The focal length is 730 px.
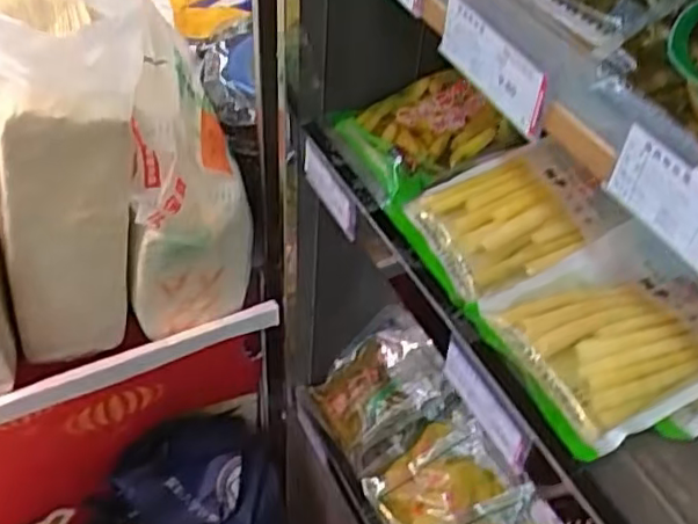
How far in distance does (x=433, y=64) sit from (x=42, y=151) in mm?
376

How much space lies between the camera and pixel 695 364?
20.39 inches

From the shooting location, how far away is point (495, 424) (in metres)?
0.521

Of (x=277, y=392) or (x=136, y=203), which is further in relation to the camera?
(x=277, y=392)

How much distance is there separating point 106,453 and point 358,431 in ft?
1.137

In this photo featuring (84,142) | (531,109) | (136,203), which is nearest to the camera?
(531,109)

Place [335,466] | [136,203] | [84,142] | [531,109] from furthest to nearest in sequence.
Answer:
1. [335,466]
2. [136,203]
3. [84,142]
4. [531,109]

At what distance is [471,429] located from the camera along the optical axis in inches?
37.41

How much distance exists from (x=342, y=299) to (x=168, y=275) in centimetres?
27.6

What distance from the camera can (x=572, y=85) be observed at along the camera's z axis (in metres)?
0.369

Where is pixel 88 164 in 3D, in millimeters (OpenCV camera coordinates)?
(-246, -93, 688)

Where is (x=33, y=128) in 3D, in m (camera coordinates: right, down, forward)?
(-0.281, -0.119, 0.649)

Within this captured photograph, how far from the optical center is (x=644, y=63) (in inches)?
14.29

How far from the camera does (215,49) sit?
0.933 m

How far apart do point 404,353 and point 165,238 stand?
0.389 metres

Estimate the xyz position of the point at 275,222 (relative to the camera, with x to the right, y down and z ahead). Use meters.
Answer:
(-0.094, -0.051, 0.932)

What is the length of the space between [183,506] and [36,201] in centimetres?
51.5

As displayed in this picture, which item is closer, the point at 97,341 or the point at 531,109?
the point at 531,109

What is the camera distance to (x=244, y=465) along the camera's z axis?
3.482 feet

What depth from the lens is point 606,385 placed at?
1.678 feet

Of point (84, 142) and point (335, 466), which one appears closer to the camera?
point (84, 142)

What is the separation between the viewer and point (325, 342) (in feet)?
3.502

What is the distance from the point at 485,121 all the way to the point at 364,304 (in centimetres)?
41.1
